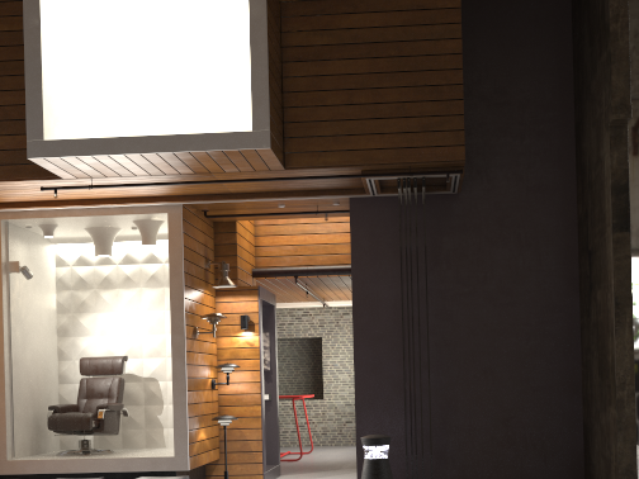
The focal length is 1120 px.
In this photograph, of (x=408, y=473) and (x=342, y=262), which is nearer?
(x=408, y=473)

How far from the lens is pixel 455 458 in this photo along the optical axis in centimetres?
1103

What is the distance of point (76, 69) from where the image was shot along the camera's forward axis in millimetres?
10402

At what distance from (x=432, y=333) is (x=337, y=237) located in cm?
349

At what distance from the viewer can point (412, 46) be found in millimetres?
10134

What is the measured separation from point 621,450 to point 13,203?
6403mm

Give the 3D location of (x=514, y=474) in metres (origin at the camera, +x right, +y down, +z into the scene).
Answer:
(1.94, 2.33, 10.95)

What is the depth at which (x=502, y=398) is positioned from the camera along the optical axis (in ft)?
36.3

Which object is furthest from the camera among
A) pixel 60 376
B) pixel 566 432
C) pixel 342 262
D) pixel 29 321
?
pixel 342 262

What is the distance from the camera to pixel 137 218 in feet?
38.6

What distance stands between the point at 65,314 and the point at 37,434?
5.13ft

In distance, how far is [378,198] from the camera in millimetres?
11422

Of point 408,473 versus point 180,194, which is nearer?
point 408,473

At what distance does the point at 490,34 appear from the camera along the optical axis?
11520 mm

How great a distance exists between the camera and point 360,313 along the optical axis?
11296 millimetres

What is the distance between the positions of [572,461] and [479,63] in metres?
4.07

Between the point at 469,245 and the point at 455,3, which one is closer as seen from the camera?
the point at 455,3

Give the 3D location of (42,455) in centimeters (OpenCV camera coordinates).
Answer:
(-299, 233, 1199)

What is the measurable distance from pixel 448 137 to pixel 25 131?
149 inches

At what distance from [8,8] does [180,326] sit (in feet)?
11.0

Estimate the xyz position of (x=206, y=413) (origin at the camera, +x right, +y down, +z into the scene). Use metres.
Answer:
(-1.24, 1.90, 12.14)

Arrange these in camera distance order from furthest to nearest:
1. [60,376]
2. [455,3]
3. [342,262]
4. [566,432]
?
[342,262] > [60,376] > [566,432] > [455,3]

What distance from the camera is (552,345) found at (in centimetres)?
1107
